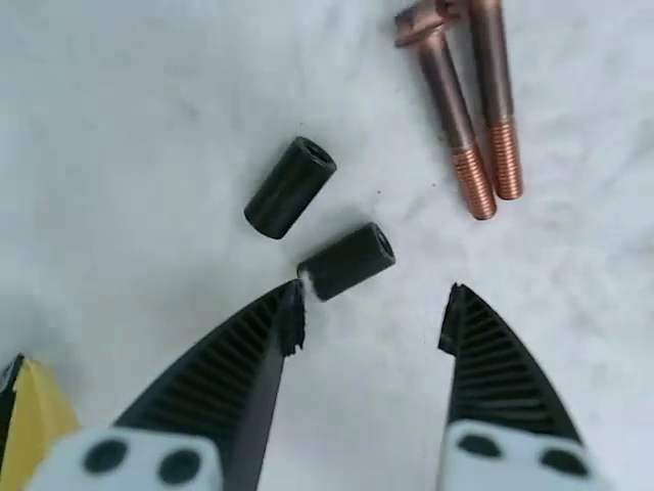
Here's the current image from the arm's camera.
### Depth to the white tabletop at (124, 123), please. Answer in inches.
6.7 inches.

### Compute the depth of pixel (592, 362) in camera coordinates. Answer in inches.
7.8 inches.

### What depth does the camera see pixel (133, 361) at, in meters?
0.208 meters.

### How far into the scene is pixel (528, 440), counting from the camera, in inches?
3.1 inches.

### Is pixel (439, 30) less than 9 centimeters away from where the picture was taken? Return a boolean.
False

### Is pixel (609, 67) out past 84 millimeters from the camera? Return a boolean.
True

